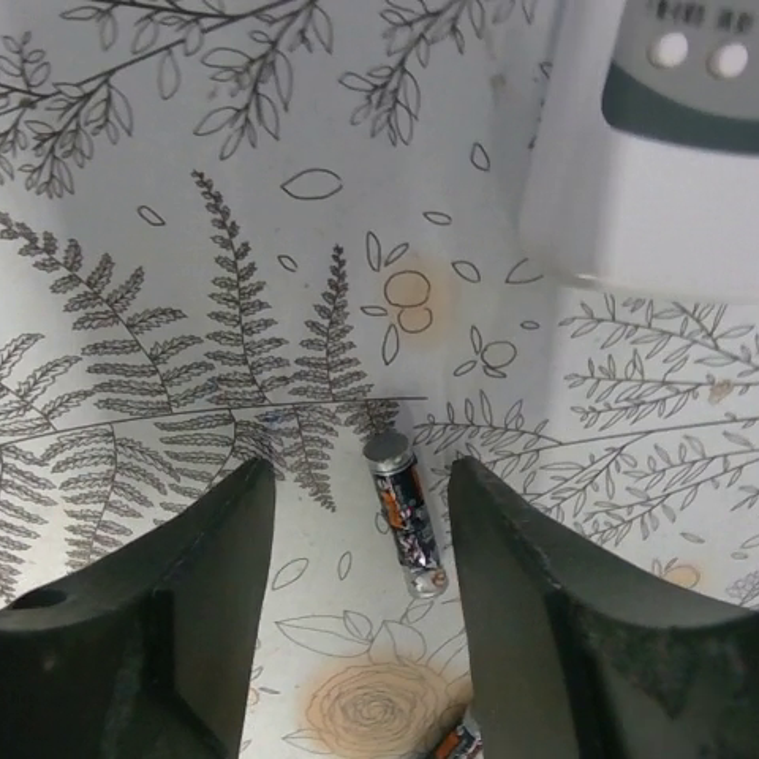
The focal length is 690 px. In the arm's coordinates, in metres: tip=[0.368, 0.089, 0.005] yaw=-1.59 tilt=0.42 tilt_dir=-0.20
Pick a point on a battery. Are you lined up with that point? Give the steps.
Battery: at (392, 459)
Spot straight below the gripper: (359, 466)
Error right in the image ≈ 0.007 m
Error up in the image ≈ 0.003 m
Image right, in the arm's axes = (cos(yaw), sin(yaw)) = (cos(-1.59), sin(-1.59)) = (-0.019, -1.000)
Image up, in the arm's axes = (-sin(yaw), cos(yaw)) = (1.000, -0.019)
Move = error right × image right + error up × image up = 0.007 × (-0.019, -1.000) + 0.003 × (1.000, -0.019) = (0.003, -0.007) m
Goal = tip + move = (0.368, 0.089) + (0.003, -0.007) = (0.371, 0.082) m
Length of the move = √(0.003² + (-0.007)²) = 0.008 m
Lined up (within 0.02 m)? 0.008 < 0.02, so yes
